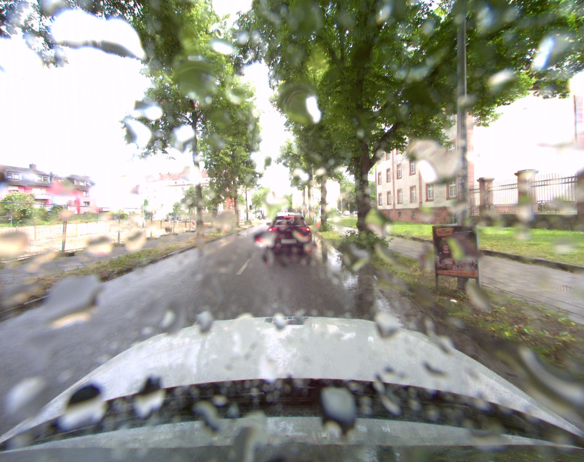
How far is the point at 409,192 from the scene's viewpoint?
33.7 meters

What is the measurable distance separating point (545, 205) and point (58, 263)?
26.8m

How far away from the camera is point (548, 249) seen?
27.1ft

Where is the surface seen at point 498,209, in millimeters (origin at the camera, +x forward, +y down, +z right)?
(23009, -1846, 17114)

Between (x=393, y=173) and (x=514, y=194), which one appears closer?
(x=514, y=194)

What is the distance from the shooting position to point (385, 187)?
135ft

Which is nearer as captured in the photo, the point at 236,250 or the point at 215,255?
the point at 215,255

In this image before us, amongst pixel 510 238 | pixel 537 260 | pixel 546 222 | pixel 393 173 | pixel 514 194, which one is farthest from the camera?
pixel 393 173

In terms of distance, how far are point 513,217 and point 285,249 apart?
17484mm

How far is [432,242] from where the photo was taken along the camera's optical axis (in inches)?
197

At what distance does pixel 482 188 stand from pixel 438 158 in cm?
702

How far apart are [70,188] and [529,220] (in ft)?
294

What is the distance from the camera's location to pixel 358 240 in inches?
390

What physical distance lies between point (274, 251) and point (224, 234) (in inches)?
473

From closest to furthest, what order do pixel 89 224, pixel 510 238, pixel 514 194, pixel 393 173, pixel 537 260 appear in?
1. pixel 537 260
2. pixel 510 238
3. pixel 514 194
4. pixel 393 173
5. pixel 89 224

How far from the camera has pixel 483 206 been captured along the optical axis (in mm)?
21309

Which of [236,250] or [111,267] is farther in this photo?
[236,250]

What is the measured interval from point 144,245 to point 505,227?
846 inches

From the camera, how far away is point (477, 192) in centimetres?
2280

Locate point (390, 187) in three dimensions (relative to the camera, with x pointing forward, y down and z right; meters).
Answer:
(39.64, -6.33, 14.26)

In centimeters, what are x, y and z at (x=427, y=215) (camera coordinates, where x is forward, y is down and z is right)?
(2956, -165, 1457)

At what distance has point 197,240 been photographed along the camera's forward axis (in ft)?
51.9

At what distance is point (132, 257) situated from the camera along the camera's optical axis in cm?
985
